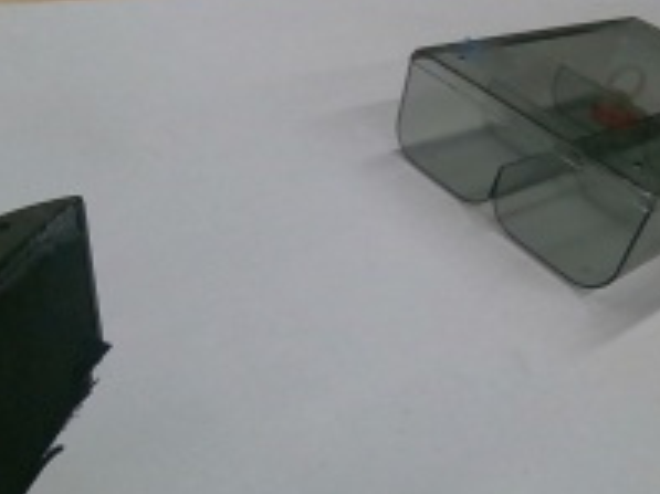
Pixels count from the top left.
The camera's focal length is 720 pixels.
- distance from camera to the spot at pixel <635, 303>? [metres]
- The spot at pixel <635, 303> sits about 0.271 m away.
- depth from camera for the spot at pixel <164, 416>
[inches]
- I'd say 7.8 in.
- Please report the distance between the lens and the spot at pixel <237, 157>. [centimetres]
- Looks like 30.5 cm.
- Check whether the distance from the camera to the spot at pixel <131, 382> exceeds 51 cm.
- nope
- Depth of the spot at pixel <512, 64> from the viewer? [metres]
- It's about 0.353 m away.
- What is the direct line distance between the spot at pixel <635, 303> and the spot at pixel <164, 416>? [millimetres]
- That's roughly 179 mm.
